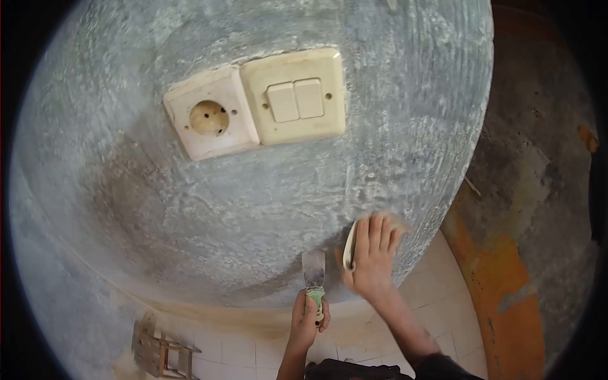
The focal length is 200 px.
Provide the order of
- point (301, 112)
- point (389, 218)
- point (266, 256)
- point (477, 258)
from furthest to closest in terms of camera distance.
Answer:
point (477, 258) → point (266, 256) → point (389, 218) → point (301, 112)

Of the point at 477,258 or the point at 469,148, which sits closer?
the point at 469,148

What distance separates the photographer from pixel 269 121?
0.156 meters

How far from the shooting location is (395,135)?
0.179m

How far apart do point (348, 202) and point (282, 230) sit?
0.351 feet

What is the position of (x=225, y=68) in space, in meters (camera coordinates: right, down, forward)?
(-0.065, -0.101, 0.121)

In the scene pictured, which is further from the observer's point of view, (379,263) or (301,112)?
(379,263)

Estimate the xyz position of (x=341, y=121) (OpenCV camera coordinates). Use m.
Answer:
(0.030, -0.066, 0.162)

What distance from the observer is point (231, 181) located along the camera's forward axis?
8.39 inches

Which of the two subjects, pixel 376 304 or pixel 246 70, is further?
pixel 376 304

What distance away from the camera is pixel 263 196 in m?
0.235

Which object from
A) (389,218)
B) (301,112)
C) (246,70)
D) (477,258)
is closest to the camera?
(246,70)

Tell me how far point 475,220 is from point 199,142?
1.782 meters

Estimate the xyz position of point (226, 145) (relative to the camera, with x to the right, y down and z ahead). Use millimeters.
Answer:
(-76, -48, 170)

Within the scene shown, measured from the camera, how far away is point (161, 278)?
0.452 metres

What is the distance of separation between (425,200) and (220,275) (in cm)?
44.9

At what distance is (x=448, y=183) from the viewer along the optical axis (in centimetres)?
22.6

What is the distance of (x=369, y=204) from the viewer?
25.0 cm

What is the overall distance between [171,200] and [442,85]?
0.356 m

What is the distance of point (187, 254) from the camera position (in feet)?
1.103

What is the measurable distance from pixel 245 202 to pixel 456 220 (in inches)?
73.01

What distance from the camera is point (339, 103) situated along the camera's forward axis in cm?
14.9

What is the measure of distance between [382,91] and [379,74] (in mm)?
17
